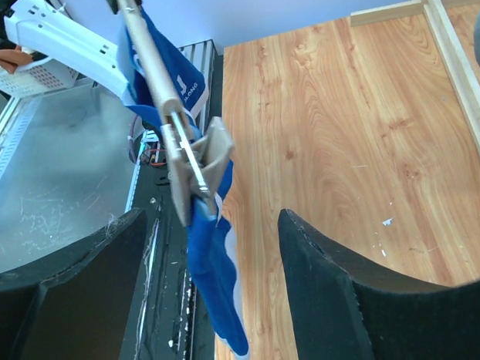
Operator: how far forward along the gripper's axis is the clip at (213,147) relative to the finger tips
Answer in millimetres. Number only.
Robot: 20
Operator: Is the robot's tool lined up with the clip at (213,147), allowing 10 millimetres of error?
Robot: No.
